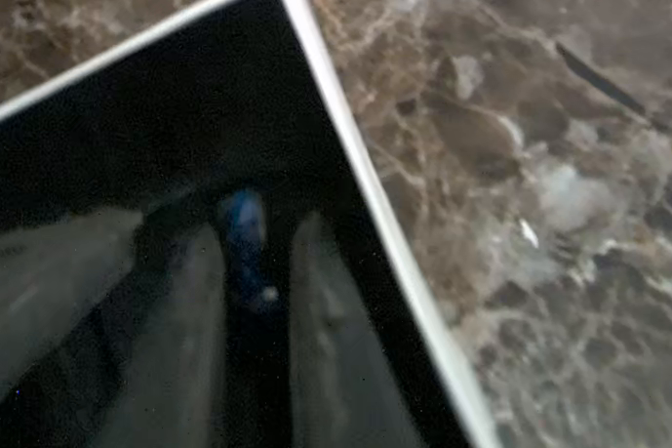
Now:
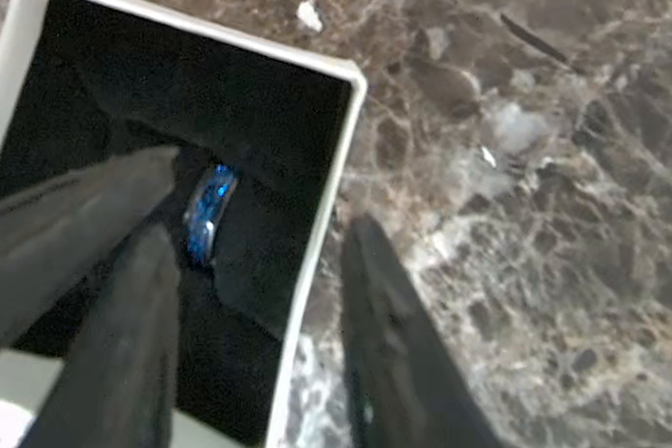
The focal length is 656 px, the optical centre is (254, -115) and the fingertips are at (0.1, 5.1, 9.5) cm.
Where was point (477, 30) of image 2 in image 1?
[523, 63]
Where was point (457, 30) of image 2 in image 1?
[496, 62]
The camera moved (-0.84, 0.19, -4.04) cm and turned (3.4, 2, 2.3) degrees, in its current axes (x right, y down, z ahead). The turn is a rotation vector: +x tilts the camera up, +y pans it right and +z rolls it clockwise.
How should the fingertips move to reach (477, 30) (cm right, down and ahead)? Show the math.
In image 1: (523, 63)
Lens distortion: small
Without the rotation = (523, 63) rotated by (-3.4, -2, -2.3) degrees = (509, 92)
Parallax in y = 92 - 30 = 62 px
Pixels from centre = 92 - (-115) = 207 px
Depth = (focal length * move down - pixels from centre * move ahead) / parallax = (656 * 0.19 - 207 * (-4.04)) / 62 = (124.64 - (-836.28)) / 62 = 960.92 / 62 = 15.5 cm
Right of the camera ~ 5.3 cm
Down from the camera ~ 3.2 cm
From the fingertips = (right, down, depth) - fingertips = (5.3, 3.2, 15.5) - (0.1, 5.1, 9.5) = (5.2, -1.9, 6.0) cm
Would the fingertips close on that exact spot? no
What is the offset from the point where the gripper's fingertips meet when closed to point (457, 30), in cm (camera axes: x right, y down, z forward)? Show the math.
In image 1: (496, 62)
Lens distortion: small
Without the rotation = (496, 62) rotated by (-3.4, -2, -2.3) degrees = (482, 92)
Parallax in y = 92 - 30 = 62 px
Pixels from centre = 92 - (-115) = 207 px
Depth = (focal length * move down - pixels from centre * move ahead) / parallax = (656 * 0.19 - 207 * (-4.04)) / 62 = (124.64 - (-836.28)) / 62 = 960.92 / 62 = 15.5 cm
Right of the camera ~ 4.8 cm
Down from the camera ~ 3.2 cm
From the fingertips = (right, down, depth) - fingertips = (4.8, 3.2, 15.5) - (0.1, 5.1, 9.5) = (4.7, -1.9, 6.0) cm
Would the fingertips close on that exact spot? no
